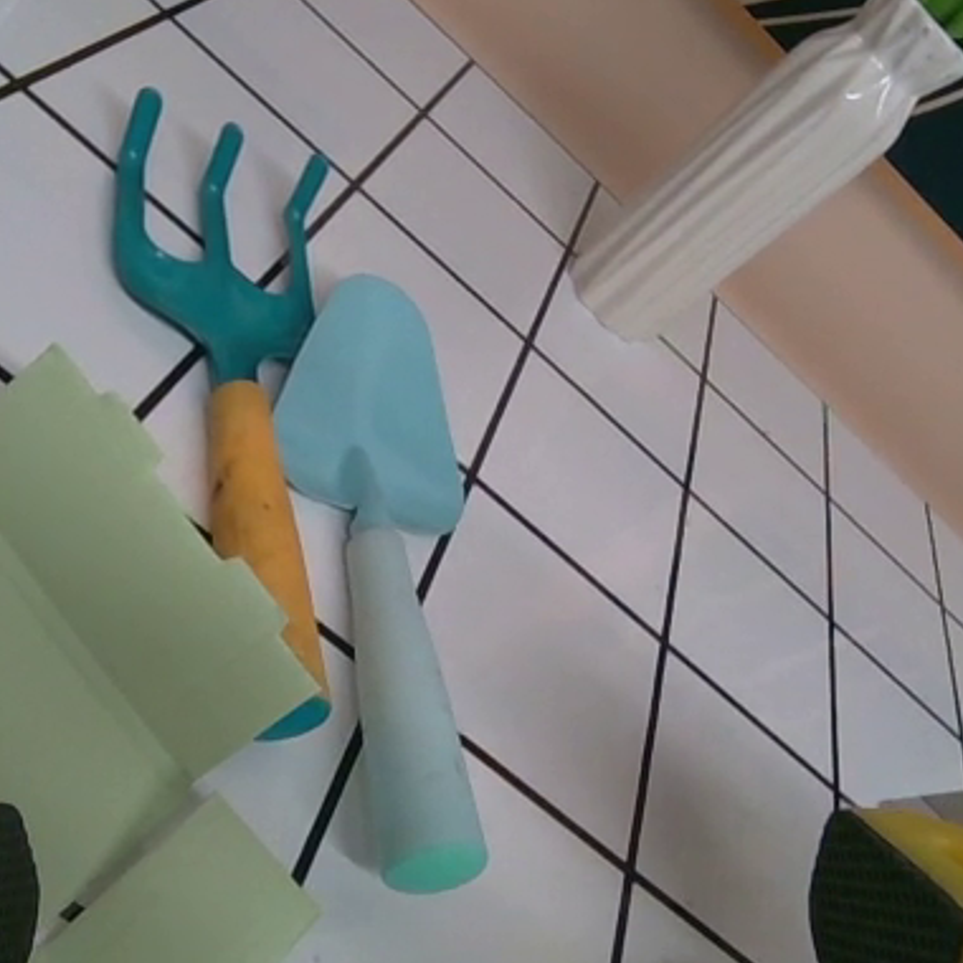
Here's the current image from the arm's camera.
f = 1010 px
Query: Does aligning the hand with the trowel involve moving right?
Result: No
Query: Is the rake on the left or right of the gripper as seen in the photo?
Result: Left
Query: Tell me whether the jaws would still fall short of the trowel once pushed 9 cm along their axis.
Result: Yes
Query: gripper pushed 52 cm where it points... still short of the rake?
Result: No
